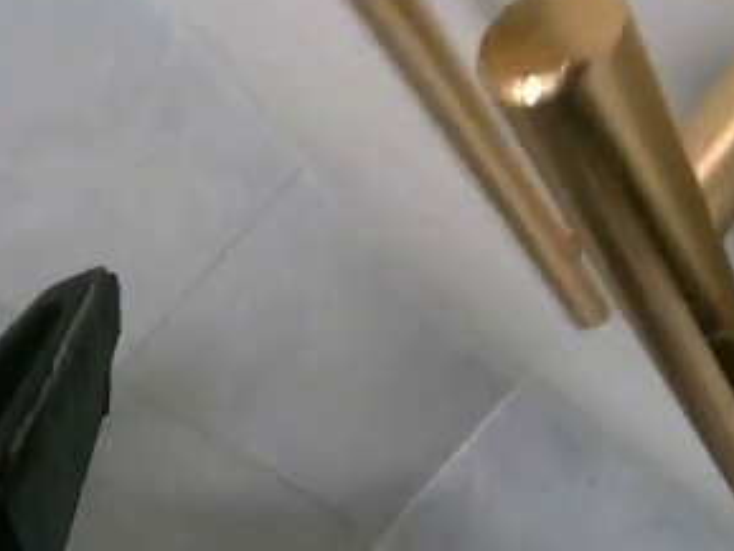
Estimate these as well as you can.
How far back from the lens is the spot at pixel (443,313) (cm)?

71 cm

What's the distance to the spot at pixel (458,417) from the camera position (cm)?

79 cm

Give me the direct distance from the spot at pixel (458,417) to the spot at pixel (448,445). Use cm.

3 cm

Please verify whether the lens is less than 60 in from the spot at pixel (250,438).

Yes

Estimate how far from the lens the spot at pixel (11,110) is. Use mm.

467 mm

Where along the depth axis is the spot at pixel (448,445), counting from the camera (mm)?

807 mm

